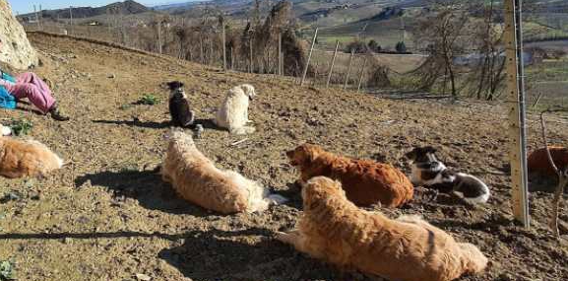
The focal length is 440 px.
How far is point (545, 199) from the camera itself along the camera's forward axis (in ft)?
19.4

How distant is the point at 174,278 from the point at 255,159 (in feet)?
11.8

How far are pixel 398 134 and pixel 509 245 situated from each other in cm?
455

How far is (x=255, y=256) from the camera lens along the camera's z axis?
14.4 ft

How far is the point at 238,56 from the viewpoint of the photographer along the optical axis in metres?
29.4

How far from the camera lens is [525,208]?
16.1 feet

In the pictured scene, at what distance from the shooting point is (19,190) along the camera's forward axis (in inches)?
211

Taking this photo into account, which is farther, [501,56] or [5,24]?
[501,56]

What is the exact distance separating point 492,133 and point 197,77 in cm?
892

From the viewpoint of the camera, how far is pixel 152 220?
16.3 ft

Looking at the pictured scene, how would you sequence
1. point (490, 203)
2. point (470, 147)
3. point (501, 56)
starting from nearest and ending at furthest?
point (490, 203) → point (470, 147) → point (501, 56)

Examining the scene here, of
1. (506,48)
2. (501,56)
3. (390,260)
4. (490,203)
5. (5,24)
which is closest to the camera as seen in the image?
(390,260)

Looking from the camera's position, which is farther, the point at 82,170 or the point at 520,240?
the point at 82,170

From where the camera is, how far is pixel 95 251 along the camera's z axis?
4234mm

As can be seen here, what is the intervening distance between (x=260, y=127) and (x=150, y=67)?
24.1ft

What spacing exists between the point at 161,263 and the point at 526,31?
20.3 meters

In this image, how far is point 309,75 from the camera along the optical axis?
2860cm

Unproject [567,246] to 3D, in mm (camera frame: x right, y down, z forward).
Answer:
(2974, 1115, 4597)

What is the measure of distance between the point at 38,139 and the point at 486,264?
7123mm

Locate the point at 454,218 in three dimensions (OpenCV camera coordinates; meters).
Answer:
(2.05, 0.94, 5.27)

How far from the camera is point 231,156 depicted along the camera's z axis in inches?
295

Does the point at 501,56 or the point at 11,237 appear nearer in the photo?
the point at 11,237

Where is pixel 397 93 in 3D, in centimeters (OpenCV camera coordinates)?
(562, -235, 2175)
